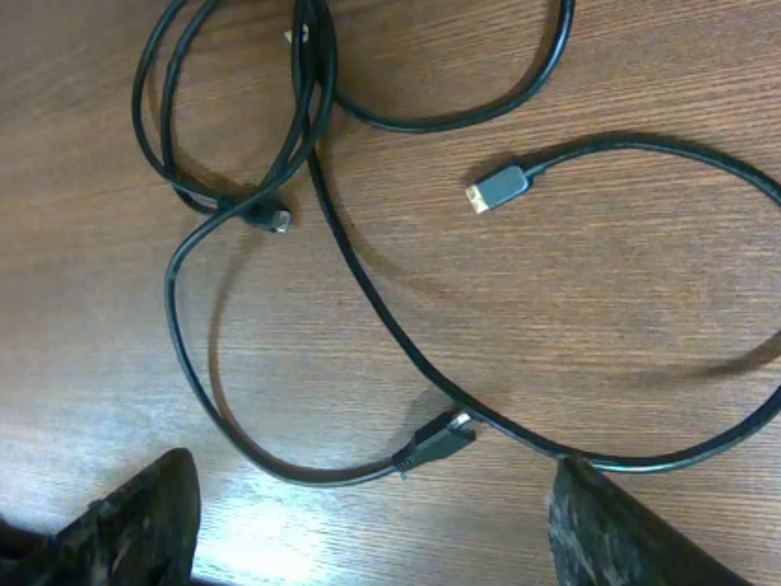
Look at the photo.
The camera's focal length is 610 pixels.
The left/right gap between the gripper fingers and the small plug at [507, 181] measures 5.4 centimetres right.
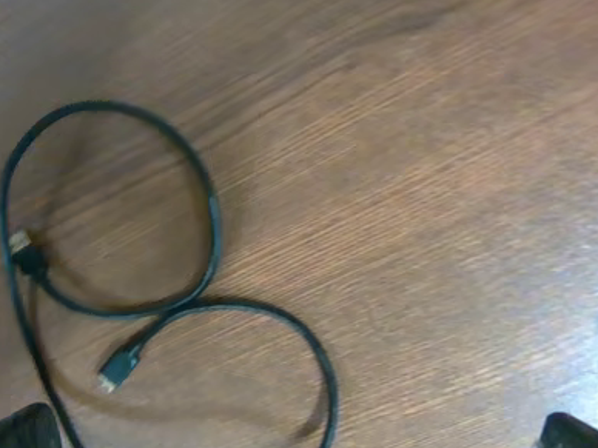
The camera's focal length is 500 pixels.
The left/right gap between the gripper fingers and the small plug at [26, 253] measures 17.5 centimetres left.
